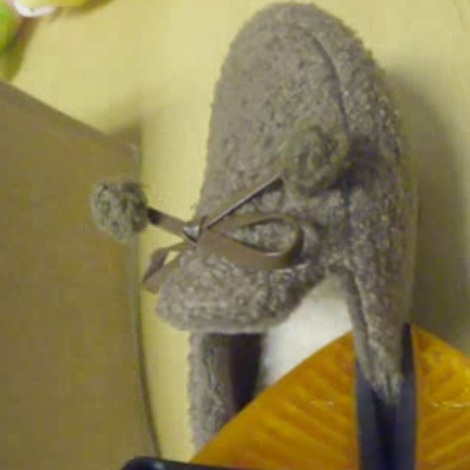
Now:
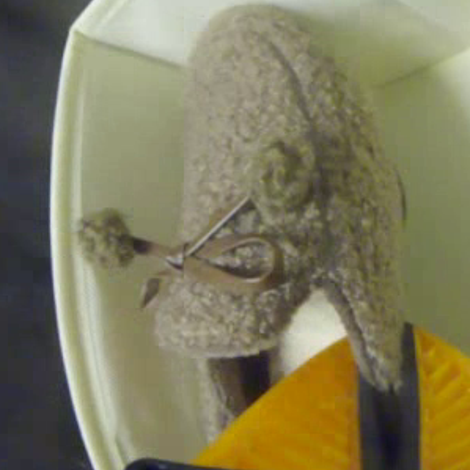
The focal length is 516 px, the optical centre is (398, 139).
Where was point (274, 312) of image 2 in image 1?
moved
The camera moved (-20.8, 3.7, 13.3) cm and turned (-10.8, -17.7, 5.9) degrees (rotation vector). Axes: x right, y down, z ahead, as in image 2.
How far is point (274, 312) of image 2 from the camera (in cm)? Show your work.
Same point in image 1: it moved, so can't triangulate
Depth ≈ 12.1 cm
